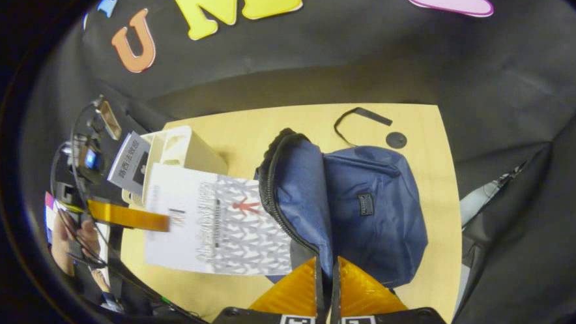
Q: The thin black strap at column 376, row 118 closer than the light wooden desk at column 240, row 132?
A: yes
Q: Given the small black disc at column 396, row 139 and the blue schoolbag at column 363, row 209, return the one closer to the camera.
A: the blue schoolbag
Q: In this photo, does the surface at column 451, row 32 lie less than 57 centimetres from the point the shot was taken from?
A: yes
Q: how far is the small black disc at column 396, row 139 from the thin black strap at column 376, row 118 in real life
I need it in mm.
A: approximately 97 millimetres
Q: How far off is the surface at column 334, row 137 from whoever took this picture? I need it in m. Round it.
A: approximately 0.54 metres
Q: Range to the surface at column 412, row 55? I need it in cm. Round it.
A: approximately 34 centimetres
